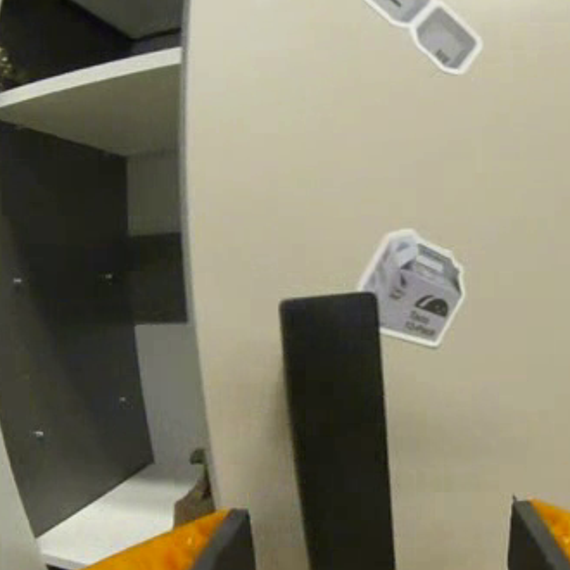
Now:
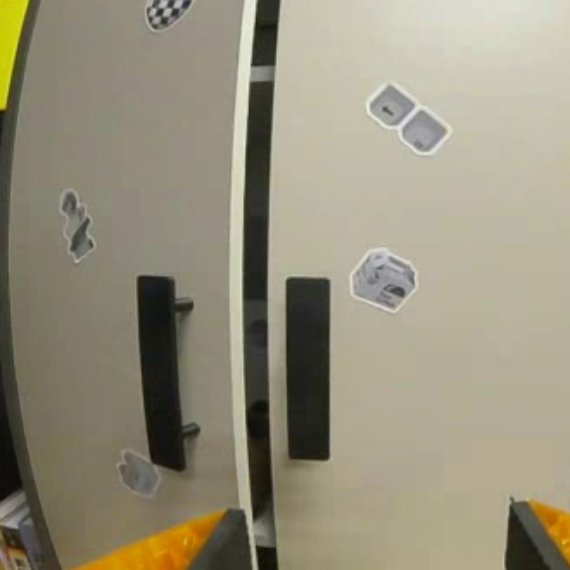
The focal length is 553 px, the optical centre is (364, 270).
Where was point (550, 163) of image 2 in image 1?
out of view
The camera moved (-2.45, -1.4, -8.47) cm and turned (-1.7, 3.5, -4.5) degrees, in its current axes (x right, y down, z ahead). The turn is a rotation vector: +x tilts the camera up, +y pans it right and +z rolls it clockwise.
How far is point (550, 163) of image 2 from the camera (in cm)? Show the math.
Match in image 1: out of view, so can't triangulate
Estimated depth: about 38.5 cm
